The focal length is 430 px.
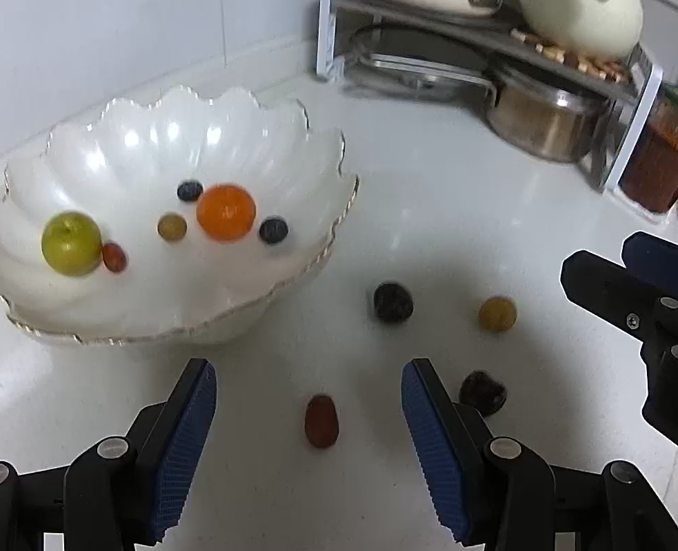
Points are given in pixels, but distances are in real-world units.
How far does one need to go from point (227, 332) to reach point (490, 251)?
0.229 meters

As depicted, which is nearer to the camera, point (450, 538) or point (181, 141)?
point (450, 538)

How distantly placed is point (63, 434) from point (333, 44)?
0.513 m

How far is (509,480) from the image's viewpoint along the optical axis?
0.067 m

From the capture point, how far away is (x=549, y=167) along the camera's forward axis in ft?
1.466

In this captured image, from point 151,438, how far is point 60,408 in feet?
0.668

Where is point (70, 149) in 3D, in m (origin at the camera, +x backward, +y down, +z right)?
(-0.311, -0.111, -0.238)

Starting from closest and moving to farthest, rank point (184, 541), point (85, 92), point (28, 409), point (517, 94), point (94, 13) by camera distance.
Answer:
point (184, 541) → point (28, 409) → point (94, 13) → point (85, 92) → point (517, 94)

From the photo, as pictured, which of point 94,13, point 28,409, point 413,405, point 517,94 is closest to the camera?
point 413,405

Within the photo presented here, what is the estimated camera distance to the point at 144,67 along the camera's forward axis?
0.372m

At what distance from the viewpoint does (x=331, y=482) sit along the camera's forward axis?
21.3 cm

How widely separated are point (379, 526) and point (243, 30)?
518mm

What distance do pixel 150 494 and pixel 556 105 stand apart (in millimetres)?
479

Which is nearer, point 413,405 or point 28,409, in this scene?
point 413,405

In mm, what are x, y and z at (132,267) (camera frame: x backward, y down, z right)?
(-289, -5, -153)

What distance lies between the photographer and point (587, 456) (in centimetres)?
22.6

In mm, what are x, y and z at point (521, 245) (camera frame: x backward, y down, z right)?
(-352, -26, 162)

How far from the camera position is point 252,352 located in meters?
0.263

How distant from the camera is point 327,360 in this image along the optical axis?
26.4cm

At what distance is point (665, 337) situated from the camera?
0.290 ft

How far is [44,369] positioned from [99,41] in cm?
30.3

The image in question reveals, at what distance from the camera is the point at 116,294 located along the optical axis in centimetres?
27.1

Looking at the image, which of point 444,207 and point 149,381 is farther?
point 444,207
